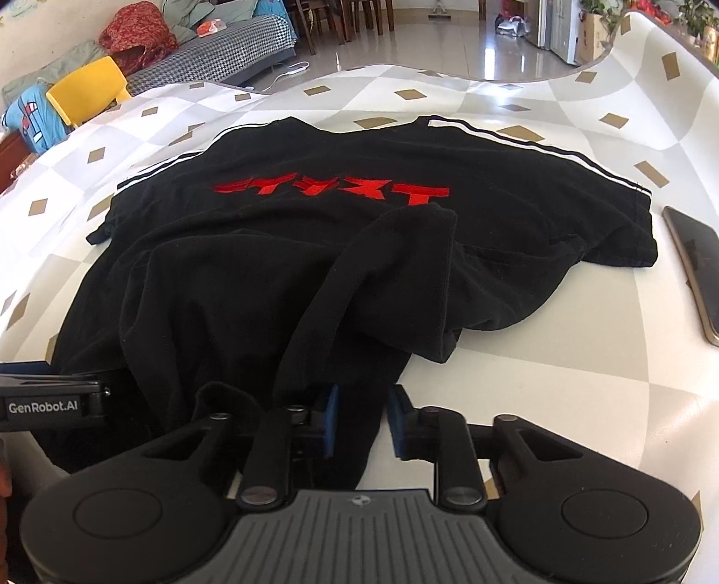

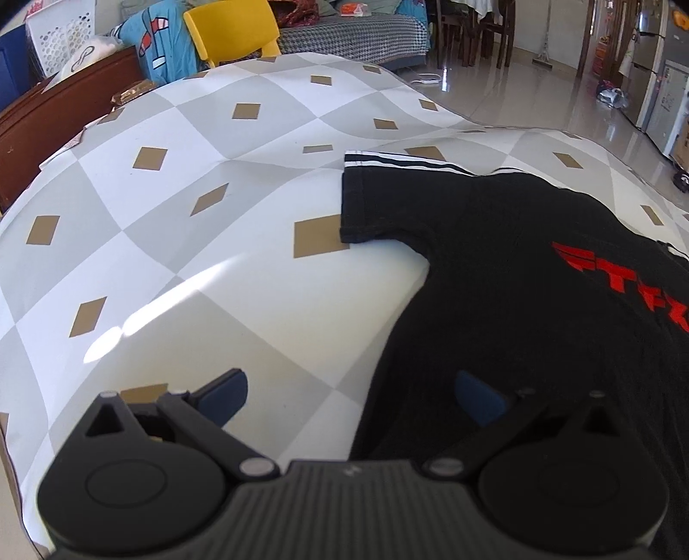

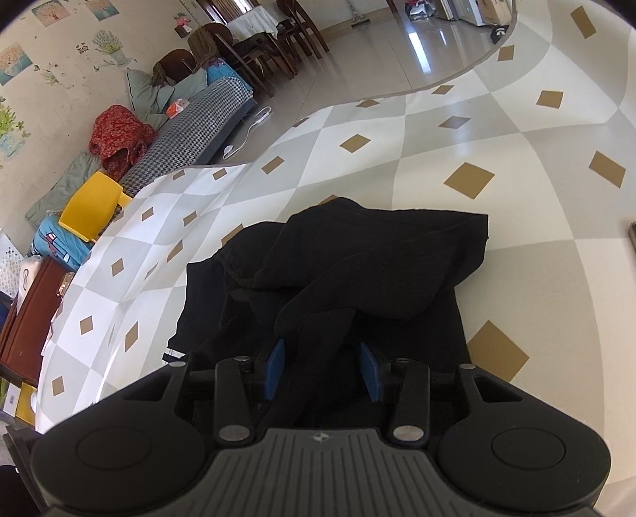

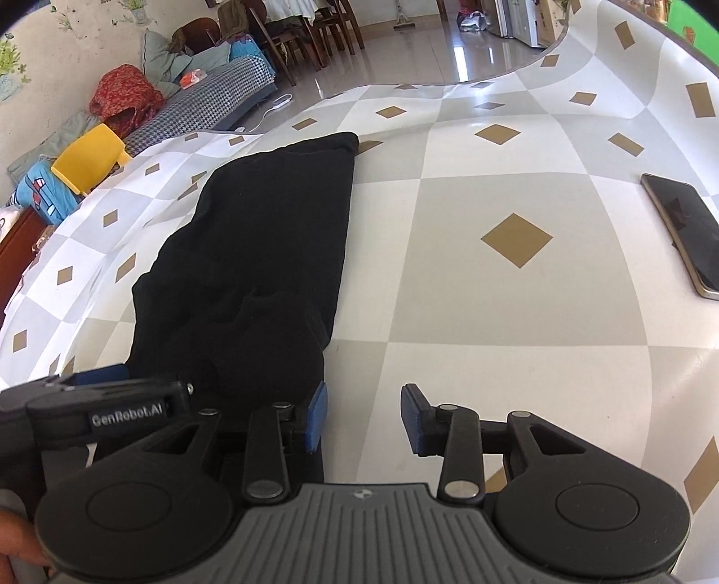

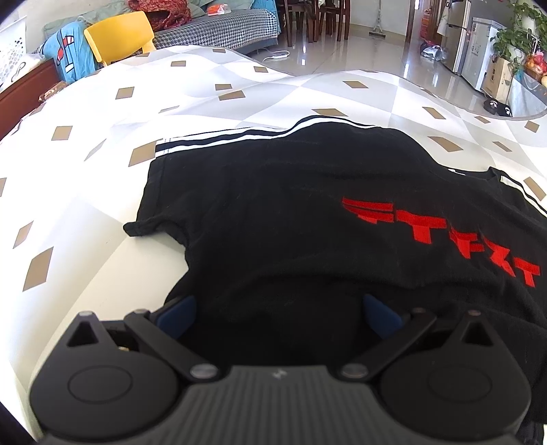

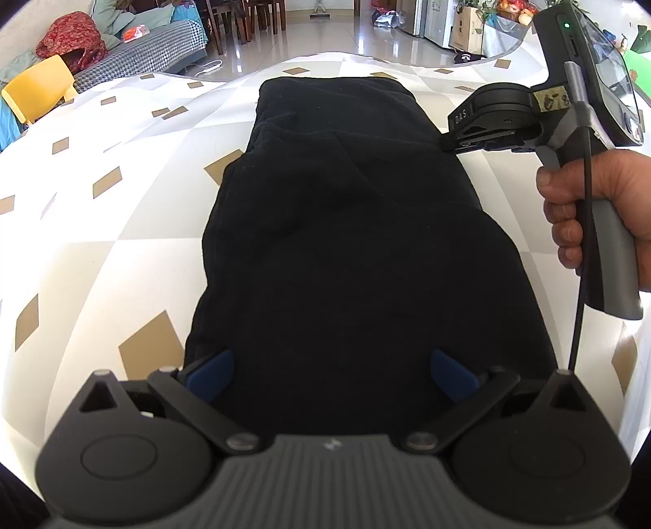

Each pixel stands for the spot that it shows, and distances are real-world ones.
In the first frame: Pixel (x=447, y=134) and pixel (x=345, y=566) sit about 0.368 m from each other.
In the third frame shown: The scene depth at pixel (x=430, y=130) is 0.405 m.
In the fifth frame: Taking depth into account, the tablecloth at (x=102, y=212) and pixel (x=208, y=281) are 0.159 m apart.
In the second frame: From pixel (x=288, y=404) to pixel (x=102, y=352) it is 0.175 m.
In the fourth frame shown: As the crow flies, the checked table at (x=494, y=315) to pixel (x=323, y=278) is 0.126 m.
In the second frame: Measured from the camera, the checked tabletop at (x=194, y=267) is 0.243 m away.
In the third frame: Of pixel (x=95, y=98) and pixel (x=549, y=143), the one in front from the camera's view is pixel (x=549, y=143).
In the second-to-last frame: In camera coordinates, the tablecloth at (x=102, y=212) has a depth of 0.212 m.
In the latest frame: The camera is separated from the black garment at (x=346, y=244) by 0.174 m.
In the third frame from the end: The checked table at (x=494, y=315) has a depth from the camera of 0.207 m.
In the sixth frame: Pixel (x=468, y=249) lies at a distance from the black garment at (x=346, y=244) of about 0.073 m.
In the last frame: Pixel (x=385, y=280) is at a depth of 0.162 m.
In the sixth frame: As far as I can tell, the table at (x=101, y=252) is 0.211 m from the camera.
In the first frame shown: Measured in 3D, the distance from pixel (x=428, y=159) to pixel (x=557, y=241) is 0.144 m.
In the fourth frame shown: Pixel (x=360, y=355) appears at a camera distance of 0.220 m.
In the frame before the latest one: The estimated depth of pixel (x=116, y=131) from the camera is 0.359 m.
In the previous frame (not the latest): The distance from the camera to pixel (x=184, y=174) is 0.221 m.
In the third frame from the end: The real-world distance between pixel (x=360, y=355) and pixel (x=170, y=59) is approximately 2.513 m.
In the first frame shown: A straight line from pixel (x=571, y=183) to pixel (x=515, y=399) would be 0.215 m long.
